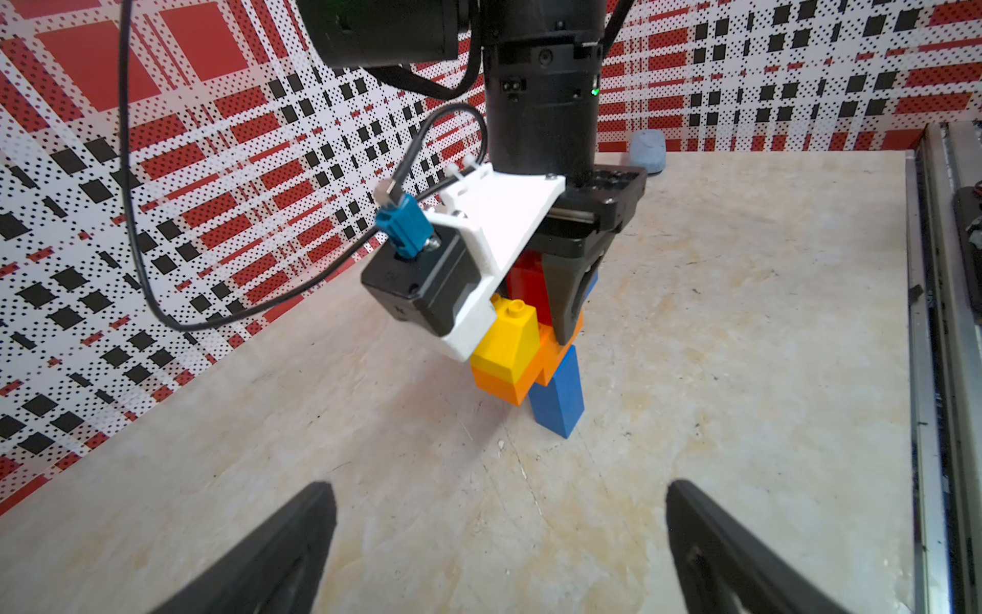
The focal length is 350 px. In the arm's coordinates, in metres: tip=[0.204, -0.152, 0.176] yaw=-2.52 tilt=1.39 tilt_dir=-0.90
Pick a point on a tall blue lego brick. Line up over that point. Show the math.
Tall blue lego brick: pixel (557, 399)
Where the gripper would land: below the image
Gap right in the image ≈ 0.017 m
Gap up in the image ≈ 0.121 m
Image right, in the arm's axes = (cos(yaw), sin(yaw)) = (cos(-2.52), sin(-2.52)) = (-0.813, -0.582)
Image up, in the arm's axes = (-sin(yaw), cos(yaw)) = (0.582, -0.813)
Move = gap right * image right + gap up * image up = 0.017 * (-0.813, -0.582) + 0.121 * (0.582, -0.813) = (0.057, -0.108) m
New position = tip + move = (0.204, -0.152) + (0.057, -0.108) = (0.261, -0.260) m
Length of the move = sqrt(0.057^2 + (-0.108)^2) = 0.122 m
Lined up before the move (within 0.02 m)? 0.122 >= 0.02, so no
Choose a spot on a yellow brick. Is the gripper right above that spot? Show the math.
Yellow brick: pixel (506, 350)
Where the gripper would land: below the image
Gap right in the image ≈ -0.002 m
Gap up in the image ≈ 0.088 m
Image right, in the arm's axes = (cos(yaw), sin(yaw)) = (cos(-2.52), sin(-2.52)) = (-0.813, -0.582)
Image up, in the arm's axes = (-sin(yaw), cos(yaw)) = (0.582, -0.813)
Move = gap right * image right + gap up * image up = -0.002 * (-0.813, -0.582) + 0.088 * (0.582, -0.813) = (0.053, -0.070) m
New position = tip + move = (0.204, -0.152) + (0.053, -0.070) = (0.257, -0.222) m
Length of the move = sqrt(0.053^2 + (-0.070)^2) = 0.088 m
Lined up (within 0.02 m)? 0.088 >= 0.02, so no
